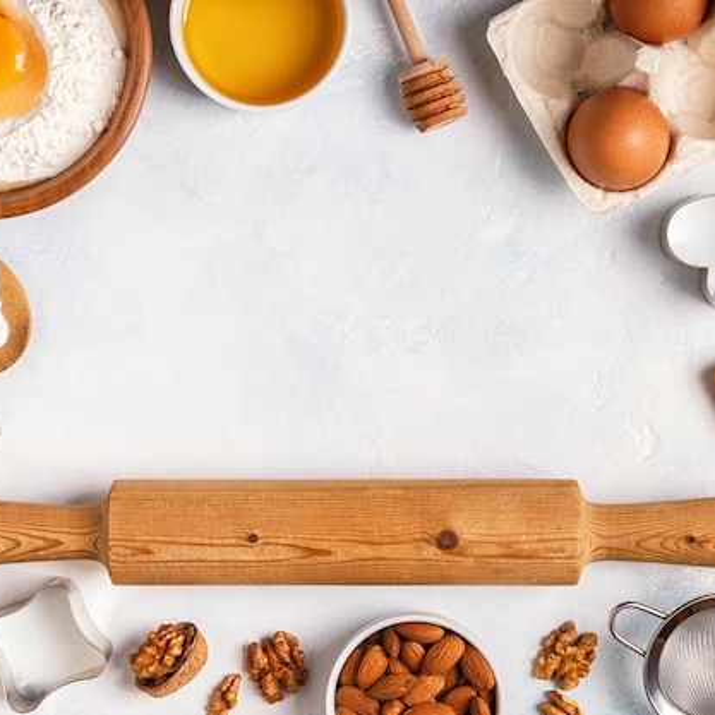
**Can you estimate how far the shelled walnut seen at (168,659) is from the wooden rolling pin seen at (348,534)? Reply in plain English.**
The estimated distance from the shelled walnut seen at (168,659) to the wooden rolling pin seen at (348,534) is 10.2 centimeters.

**please estimate depth for the wooden rolling pin seen at (348,534)
Reply in plain English.**
The camera is separated from the wooden rolling pin seen at (348,534) by 80.1 centimeters.

**is the shelled walnut seen at (168,659) thinner than 1 centimeter across
(Y/N)**
N

**How far should the jaws open to grab the brown egg seen at (618,139)? Reply in plain English.**
The width across the brown egg seen at (618,139) works out to 4.4 centimeters.

